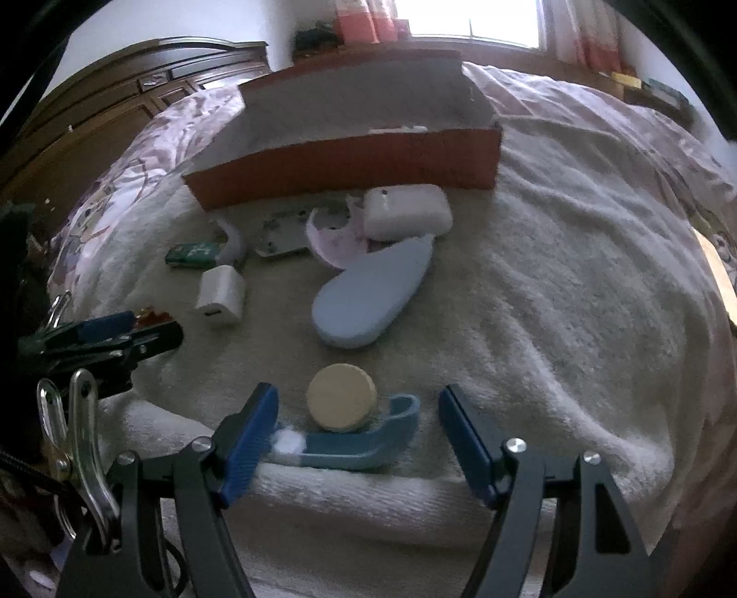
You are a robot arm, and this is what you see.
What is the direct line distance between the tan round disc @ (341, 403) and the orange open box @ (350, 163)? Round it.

about 17 cm

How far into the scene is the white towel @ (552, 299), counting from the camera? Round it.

about 13 cm

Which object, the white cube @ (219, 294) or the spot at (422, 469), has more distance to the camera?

the white cube @ (219, 294)

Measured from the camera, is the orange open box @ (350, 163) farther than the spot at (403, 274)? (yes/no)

yes

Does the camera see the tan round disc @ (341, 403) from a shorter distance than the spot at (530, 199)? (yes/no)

yes

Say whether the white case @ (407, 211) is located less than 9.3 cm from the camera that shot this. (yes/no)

no

